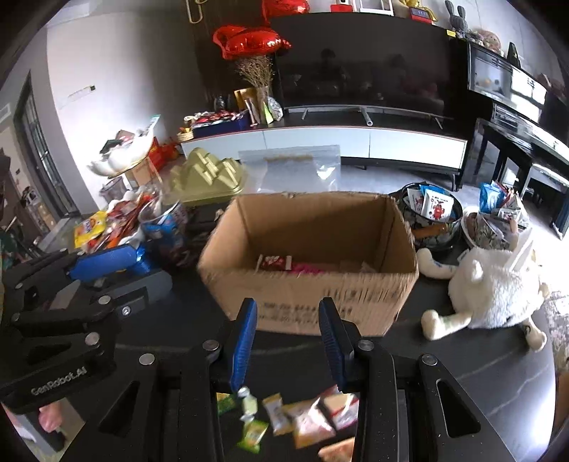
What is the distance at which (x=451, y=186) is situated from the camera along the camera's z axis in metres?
1.206

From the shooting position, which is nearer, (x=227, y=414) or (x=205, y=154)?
(x=227, y=414)

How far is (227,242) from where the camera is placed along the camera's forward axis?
0.301 m

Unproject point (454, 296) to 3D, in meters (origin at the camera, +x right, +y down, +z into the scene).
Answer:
(0.281, 0.086, 0.284)

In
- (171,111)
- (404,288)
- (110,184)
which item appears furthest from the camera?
(171,111)

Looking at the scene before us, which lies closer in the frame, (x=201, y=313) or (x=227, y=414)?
(x=227, y=414)

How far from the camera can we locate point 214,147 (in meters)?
1.338

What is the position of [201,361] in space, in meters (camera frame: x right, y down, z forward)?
(-0.031, 0.041, 0.065)

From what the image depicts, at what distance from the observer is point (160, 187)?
0.492m

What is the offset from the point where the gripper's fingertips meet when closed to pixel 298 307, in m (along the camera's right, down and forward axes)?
(0.010, 0.034, 0.114)

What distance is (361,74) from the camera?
3.423 feet

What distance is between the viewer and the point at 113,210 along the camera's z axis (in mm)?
472

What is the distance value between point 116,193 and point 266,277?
85.38 inches

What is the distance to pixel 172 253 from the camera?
1.341 ft

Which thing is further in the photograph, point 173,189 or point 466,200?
point 466,200

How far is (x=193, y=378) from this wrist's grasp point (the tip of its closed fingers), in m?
0.080

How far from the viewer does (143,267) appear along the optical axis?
355 mm

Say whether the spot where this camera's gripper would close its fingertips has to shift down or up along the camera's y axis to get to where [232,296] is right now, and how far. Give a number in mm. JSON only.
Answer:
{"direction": "down", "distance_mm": 25}

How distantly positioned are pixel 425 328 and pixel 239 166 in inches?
19.26

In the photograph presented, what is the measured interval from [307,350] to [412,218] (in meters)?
0.309

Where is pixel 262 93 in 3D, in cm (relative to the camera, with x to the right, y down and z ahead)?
(-17.3, -101.6, 121.1)

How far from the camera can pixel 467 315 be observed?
0.241 m

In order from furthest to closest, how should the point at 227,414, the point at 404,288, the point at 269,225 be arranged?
the point at 269,225, the point at 227,414, the point at 404,288

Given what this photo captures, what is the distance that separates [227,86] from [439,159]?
1589 millimetres

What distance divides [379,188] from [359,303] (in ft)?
3.992

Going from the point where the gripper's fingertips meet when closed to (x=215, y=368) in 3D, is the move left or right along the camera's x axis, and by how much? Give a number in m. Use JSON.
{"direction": "left", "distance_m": 0.027}

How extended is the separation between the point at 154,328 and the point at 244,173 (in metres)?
0.365
